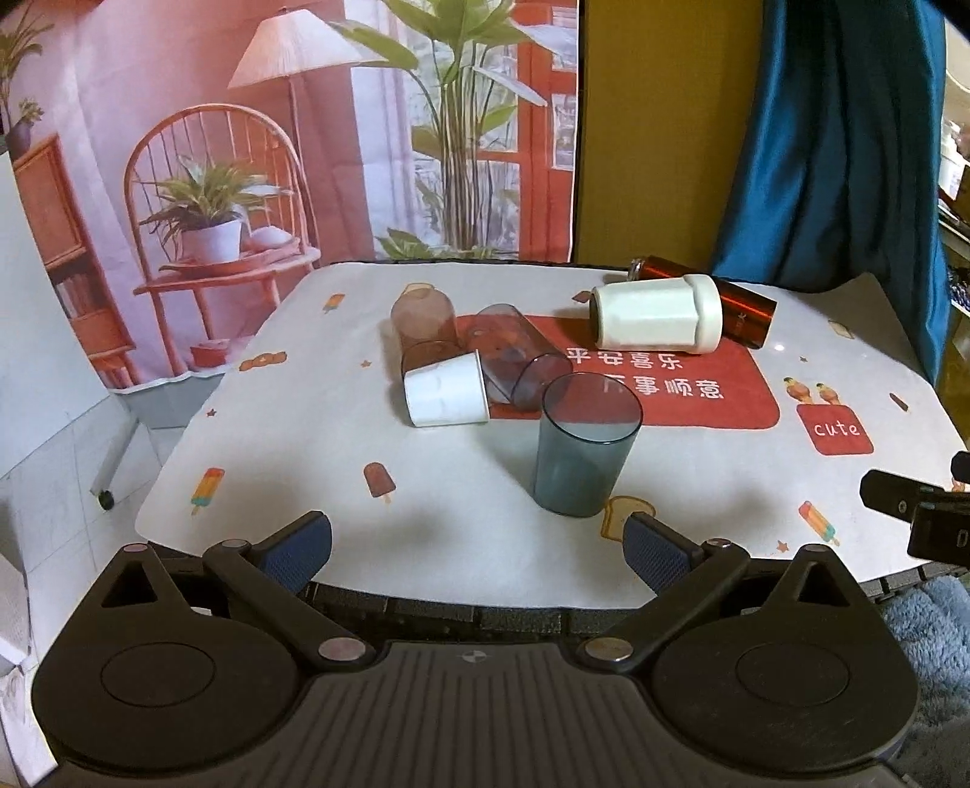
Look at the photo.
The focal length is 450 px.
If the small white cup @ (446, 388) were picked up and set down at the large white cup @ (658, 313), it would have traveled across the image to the right.
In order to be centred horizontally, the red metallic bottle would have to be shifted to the left.
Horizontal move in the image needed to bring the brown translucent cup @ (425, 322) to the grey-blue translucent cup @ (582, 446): right.
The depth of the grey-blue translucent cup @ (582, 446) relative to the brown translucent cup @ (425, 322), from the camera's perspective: closer.
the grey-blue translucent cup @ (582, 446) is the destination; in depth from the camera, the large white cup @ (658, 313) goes closer
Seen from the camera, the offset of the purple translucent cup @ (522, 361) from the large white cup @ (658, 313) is 149 mm left, 58 mm down and 51 mm back.
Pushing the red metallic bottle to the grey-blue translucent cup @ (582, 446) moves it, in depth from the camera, closer
